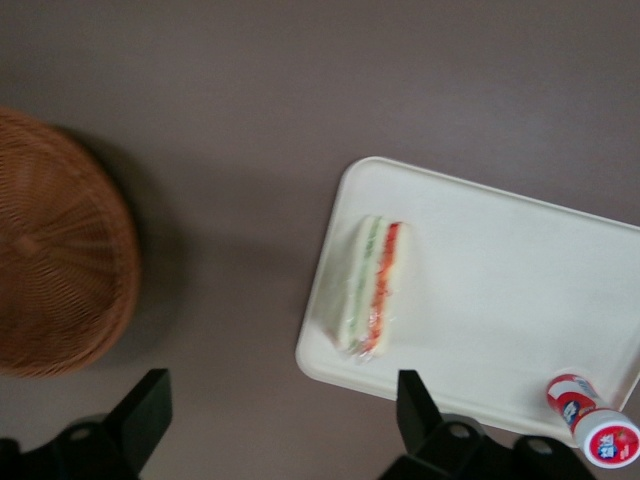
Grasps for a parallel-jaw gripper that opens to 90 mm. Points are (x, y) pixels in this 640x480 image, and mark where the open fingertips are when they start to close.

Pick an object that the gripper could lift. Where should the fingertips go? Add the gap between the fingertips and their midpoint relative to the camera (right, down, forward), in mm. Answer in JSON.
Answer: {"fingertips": [[331, 307], [393, 325]], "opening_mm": 63, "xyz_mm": [39, 70, 379]}

